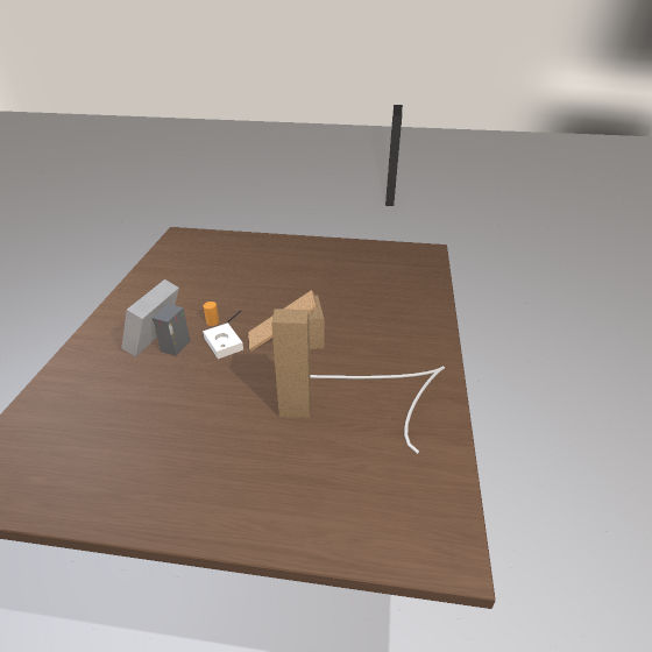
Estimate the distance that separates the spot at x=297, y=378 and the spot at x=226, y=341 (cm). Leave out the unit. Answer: 27.9
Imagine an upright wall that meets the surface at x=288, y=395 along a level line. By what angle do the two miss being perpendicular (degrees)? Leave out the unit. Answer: 90
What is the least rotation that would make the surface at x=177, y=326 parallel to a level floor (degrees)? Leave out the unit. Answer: 90
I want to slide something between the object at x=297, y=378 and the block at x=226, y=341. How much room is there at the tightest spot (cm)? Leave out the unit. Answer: 19.0
